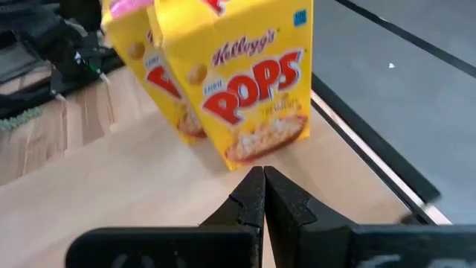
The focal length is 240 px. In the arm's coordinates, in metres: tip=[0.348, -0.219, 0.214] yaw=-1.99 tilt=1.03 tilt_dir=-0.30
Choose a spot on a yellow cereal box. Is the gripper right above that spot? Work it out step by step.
Yellow cereal box: at (126, 26)
Spot straight below the gripper: (276, 226)
Error right in the image ~ -0.066 m
Error up in the image ~ 0.074 m
Image right, in the arm's axes = (cos(yaw), sin(yaw)) = (cos(-1.99), sin(-1.99)) = (-0.407, -0.913)
Image up, in the arm's axes = (-sin(yaw), cos(yaw)) = (0.913, -0.407)
Move = error right * image right + error up * image up = -0.066 * (-0.407, -0.913) + 0.074 * (0.913, -0.407) = (0.094, 0.030) m
New position = tip + move = (0.348, -0.219) + (0.094, 0.030) = (0.442, -0.189) m
Distance to move = sqrt(0.094**2 + 0.030**2) = 0.099 m
Lined up (within 0.02 m)? 0.099 >= 0.02, so no
